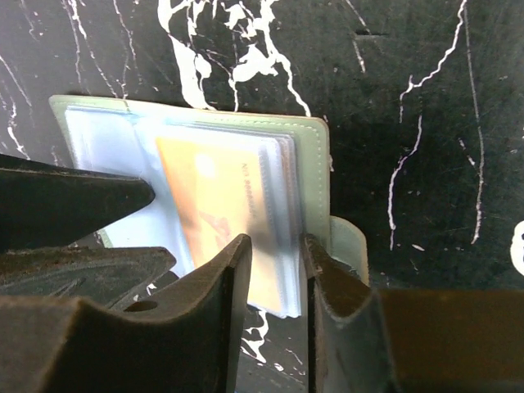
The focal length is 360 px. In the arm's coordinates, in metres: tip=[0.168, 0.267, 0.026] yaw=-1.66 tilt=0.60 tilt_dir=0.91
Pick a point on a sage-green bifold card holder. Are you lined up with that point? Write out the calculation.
Sage-green bifold card holder: at (233, 167)
Where the gripper would land if lowered straight down: (277, 237)
Offset right in the picture ≈ -0.019 m
Offset up in the picture ≈ 0.029 m
Picture right, in the arm's axes = (cos(yaw), sin(yaw)) = (cos(-1.66), sin(-1.66)) = (-0.089, -0.996)
Picture up, in the arm's axes = (-sin(yaw), cos(yaw)) = (0.996, -0.089)
Move = offset right · picture right + offset up · picture up = -0.019 · (-0.089, -0.996) + 0.029 · (0.996, -0.089) = (0.031, 0.016) m
New position = tip + move = (0.168, 0.267) + (0.031, 0.016) = (0.199, 0.283) m
Distance to move = √(0.031² + 0.016²) = 0.035 m
Lined up (within 0.02 m)? 0.035 ≥ 0.02, so no
